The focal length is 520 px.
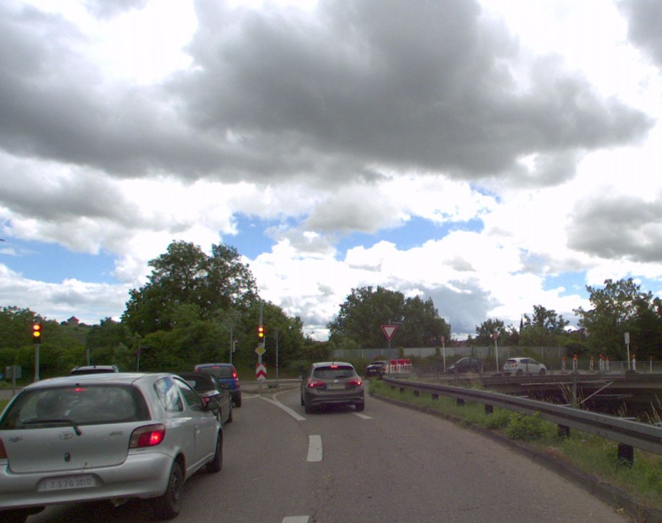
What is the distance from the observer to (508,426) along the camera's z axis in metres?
9.20

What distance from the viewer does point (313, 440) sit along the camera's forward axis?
401 inches

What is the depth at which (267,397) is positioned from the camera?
22534 millimetres

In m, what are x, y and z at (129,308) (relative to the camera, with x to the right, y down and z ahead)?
(-20.58, 5.31, 61.41)

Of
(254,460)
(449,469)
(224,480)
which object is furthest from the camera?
(254,460)

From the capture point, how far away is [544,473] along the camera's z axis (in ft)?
19.9

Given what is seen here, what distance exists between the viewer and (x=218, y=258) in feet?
194

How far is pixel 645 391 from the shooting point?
135 feet

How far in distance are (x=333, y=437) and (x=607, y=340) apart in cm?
5204

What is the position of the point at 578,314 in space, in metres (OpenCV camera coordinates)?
(29.01, 5.62, 56.72)

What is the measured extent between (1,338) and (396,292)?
48986 mm

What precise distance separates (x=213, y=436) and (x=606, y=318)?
55.5 m

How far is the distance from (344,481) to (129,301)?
61.7m

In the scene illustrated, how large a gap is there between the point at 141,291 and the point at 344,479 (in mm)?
58396

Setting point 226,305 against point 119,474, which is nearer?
point 119,474

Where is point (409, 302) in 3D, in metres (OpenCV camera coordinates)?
(11.89, 5.84, 78.36)

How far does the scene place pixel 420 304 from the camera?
251 feet

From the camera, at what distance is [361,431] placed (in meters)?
11.1

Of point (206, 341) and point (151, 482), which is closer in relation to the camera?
point (151, 482)

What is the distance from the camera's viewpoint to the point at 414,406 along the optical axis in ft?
50.1

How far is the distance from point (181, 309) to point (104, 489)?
44544 millimetres

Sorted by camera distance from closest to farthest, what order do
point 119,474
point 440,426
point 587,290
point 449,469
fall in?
point 119,474
point 449,469
point 440,426
point 587,290

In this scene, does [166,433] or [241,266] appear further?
[241,266]
